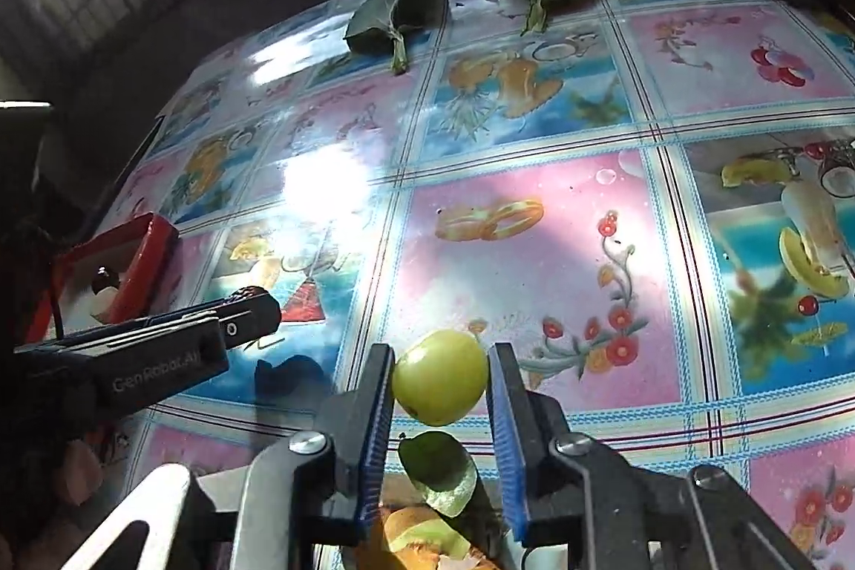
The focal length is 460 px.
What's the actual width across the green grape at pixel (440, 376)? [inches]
1.0 in
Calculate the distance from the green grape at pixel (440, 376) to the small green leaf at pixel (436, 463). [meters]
0.065 m
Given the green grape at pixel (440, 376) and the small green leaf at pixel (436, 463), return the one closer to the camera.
the green grape
